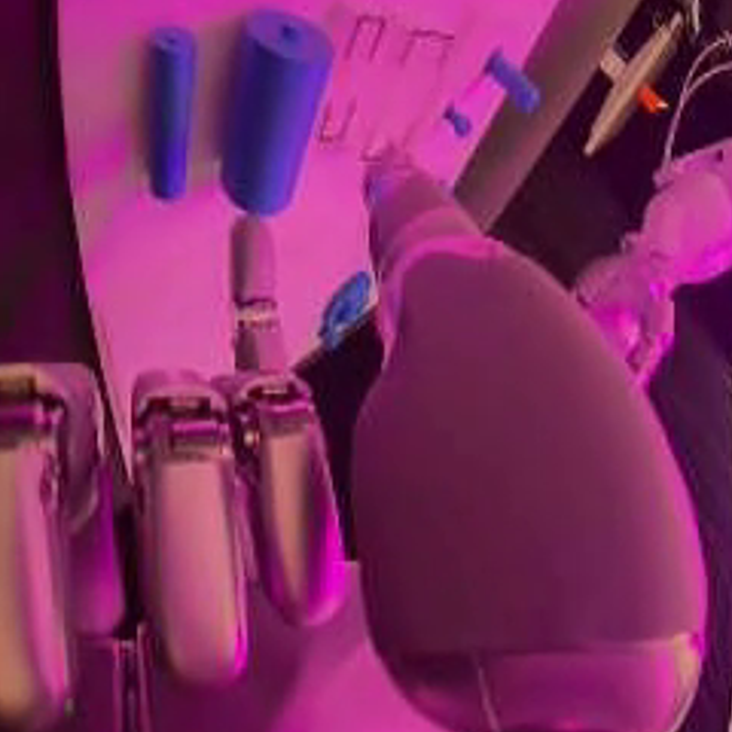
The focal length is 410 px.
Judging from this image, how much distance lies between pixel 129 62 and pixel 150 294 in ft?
0.314

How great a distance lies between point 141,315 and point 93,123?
0.092 meters

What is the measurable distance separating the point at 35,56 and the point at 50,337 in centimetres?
10.3

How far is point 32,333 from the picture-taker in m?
0.137

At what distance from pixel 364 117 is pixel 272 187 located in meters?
0.094

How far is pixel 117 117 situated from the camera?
105 millimetres

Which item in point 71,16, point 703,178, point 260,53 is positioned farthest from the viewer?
point 703,178

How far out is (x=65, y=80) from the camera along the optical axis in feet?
0.277

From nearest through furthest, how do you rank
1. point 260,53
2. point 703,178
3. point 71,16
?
point 71,16 → point 260,53 → point 703,178

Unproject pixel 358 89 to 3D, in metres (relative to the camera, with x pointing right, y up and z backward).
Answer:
(-0.003, 0.105, -0.179)

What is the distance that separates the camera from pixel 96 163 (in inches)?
4.33

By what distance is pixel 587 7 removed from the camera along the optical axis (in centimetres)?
35.0

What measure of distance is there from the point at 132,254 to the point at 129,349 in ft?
0.180

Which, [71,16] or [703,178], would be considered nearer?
[71,16]

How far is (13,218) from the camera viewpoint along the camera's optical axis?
10.1 centimetres

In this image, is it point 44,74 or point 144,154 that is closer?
point 44,74

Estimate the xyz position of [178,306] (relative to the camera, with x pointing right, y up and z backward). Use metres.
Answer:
(-0.097, 0.024, -0.198)

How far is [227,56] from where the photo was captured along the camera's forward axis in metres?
0.121

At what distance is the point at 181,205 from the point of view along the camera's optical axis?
15.4 cm

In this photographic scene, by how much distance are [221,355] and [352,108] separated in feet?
0.514

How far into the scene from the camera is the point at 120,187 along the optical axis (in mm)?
124

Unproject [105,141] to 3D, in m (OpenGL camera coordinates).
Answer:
(-0.083, 0.057, -0.108)
